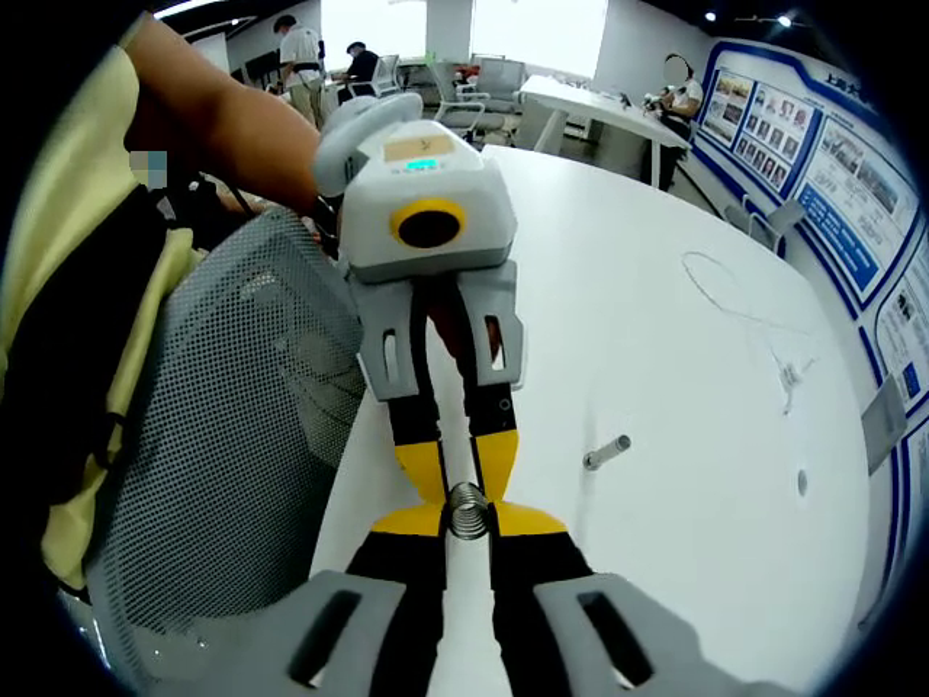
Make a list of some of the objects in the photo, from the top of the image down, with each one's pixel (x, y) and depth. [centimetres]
1. gray office chair: [468, 116]; 175.7 cm
2. silver metal cylinder: [592, 461]; 22.7 cm

